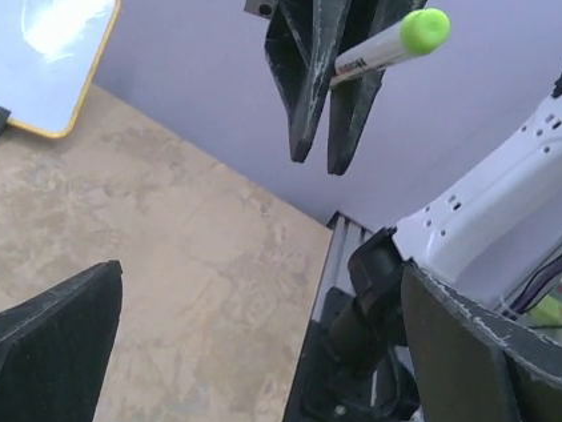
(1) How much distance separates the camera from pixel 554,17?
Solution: Looking through the camera, pixel 554,17 is about 0.64m away.
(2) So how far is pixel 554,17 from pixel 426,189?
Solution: Straight-line distance, pixel 554,17 to pixel 426,189: 0.28m.
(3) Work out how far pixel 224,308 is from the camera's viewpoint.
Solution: The depth of pixel 224,308 is 0.54m.
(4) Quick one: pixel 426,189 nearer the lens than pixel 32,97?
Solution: No.
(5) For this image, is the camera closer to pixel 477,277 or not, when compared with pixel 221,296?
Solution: No.
